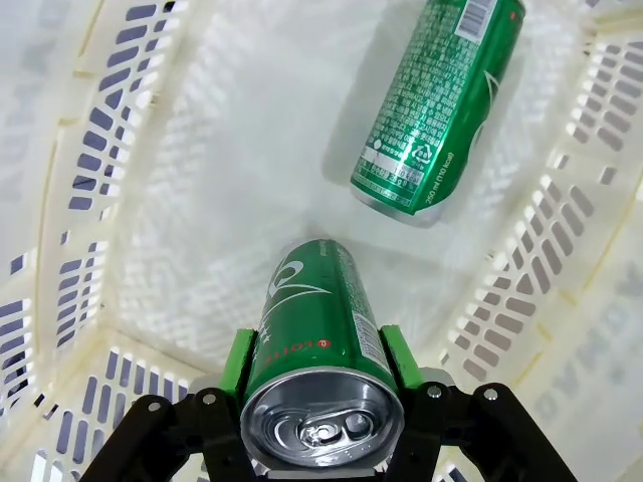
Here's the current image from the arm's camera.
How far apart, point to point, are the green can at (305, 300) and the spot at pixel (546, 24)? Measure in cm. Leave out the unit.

22.5

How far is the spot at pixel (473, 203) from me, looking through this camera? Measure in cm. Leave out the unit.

21.4

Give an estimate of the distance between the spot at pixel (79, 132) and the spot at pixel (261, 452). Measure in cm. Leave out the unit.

14.7

